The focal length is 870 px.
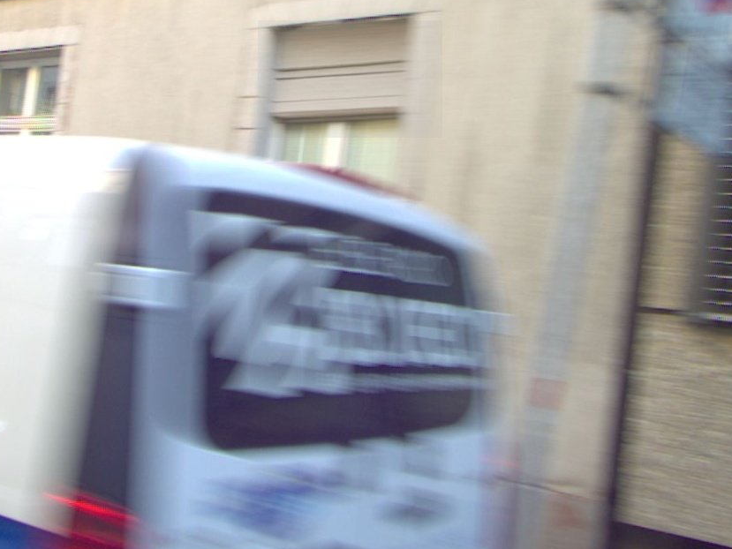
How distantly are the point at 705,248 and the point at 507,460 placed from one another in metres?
2.63

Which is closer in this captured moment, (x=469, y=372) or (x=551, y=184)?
(x=469, y=372)

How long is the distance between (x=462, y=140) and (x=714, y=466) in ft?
7.47

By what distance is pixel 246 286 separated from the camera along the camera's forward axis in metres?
1.60

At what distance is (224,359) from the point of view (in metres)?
1.63

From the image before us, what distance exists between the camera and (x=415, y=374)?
226 centimetres

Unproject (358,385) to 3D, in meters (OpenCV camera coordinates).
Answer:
(-0.03, 0.24, 1.98)

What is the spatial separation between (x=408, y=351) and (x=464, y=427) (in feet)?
1.62

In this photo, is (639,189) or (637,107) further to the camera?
(639,189)

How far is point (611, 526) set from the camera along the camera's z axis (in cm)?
525

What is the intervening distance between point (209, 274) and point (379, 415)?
29.4 inches

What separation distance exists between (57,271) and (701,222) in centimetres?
429

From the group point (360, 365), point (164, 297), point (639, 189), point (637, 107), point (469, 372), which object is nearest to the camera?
point (164, 297)

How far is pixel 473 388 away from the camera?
2.55m

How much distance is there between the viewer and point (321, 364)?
1.85 meters

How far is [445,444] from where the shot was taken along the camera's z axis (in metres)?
2.37

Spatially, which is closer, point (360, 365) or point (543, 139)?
point (360, 365)

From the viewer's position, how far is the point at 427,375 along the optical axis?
231 centimetres

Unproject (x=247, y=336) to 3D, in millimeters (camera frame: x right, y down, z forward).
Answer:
(-224, 112, 1608)

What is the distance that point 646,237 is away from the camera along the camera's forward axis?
17.5ft

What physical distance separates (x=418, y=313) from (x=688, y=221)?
3.18m

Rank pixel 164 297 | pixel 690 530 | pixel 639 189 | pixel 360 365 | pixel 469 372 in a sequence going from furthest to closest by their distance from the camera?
1. pixel 639 189
2. pixel 690 530
3. pixel 469 372
4. pixel 360 365
5. pixel 164 297

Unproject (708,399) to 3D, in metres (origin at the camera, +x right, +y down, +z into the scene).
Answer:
(1.75, 0.64, 4.89)
